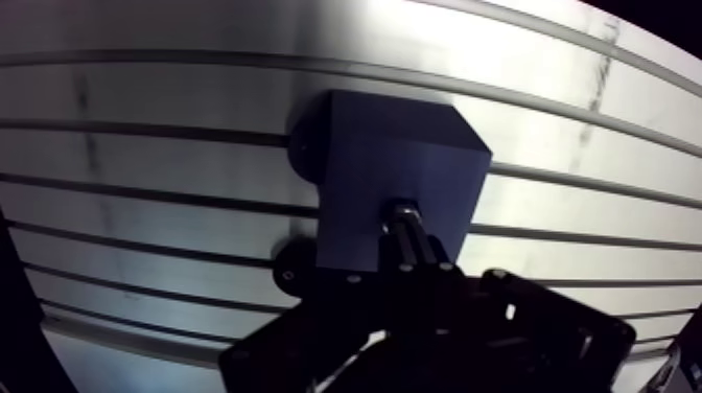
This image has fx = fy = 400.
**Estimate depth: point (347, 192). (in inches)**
Roughly 7.2 inches.

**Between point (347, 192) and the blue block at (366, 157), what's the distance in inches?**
Roughly 0.8 inches.

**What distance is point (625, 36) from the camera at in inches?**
Roughly 7.9 inches.

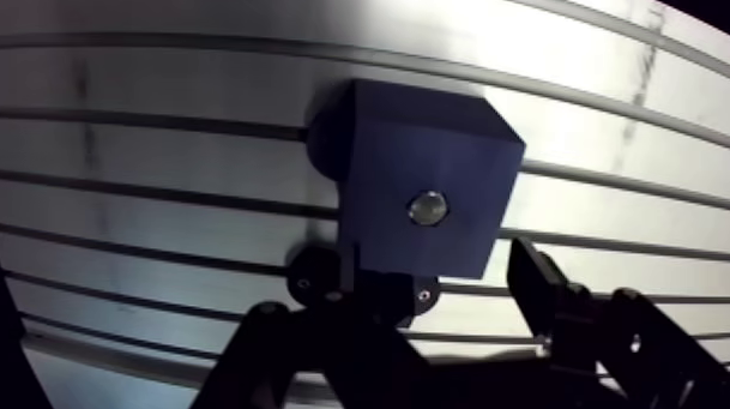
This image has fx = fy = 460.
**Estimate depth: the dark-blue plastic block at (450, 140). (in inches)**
Roughly 7.4 inches.

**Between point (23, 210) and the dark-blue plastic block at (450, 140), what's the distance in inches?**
Roughly 12.2 inches.

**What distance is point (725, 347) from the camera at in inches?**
Roughly 15.2 inches.

